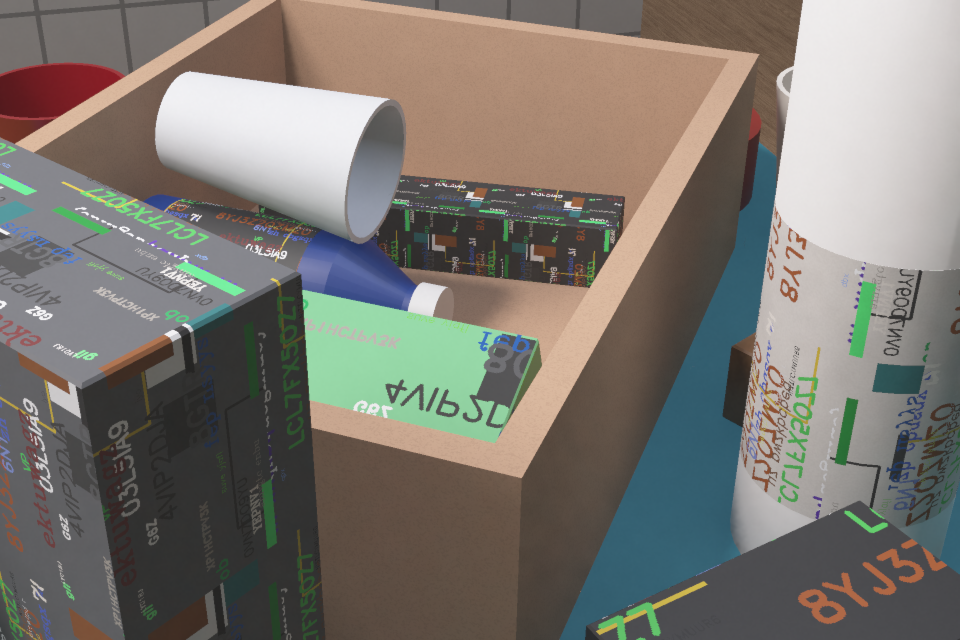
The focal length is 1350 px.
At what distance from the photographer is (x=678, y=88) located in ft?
2.454

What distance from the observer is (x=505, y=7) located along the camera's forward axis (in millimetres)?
1077

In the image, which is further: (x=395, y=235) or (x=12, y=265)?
(x=395, y=235)

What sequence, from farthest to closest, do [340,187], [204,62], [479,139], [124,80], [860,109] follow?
[479,139]
[204,62]
[124,80]
[340,187]
[860,109]

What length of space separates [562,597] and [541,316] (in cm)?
23.6

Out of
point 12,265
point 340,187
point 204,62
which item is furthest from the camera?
point 204,62

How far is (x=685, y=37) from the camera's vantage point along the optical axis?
3649 mm

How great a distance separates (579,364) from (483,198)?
0.300 m

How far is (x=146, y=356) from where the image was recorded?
275mm

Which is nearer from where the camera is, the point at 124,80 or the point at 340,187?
the point at 340,187

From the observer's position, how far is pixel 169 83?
71.2cm

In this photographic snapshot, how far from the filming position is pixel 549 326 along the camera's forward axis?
0.715m

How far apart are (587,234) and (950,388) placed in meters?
0.277

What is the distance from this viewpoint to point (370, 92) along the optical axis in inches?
32.25

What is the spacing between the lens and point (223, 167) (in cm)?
63.8

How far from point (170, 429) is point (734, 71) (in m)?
0.496

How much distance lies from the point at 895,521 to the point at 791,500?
0.130 ft

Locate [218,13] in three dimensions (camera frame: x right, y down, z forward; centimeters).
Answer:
(-19.6, -23.0, 100.9)

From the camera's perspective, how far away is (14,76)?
768mm

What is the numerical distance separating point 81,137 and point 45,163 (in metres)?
0.312

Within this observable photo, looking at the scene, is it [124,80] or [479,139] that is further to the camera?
[479,139]

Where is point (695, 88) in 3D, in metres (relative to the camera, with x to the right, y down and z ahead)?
(0.119, -0.128, 0.744)

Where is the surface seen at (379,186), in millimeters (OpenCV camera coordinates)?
(-50, -67, 675)
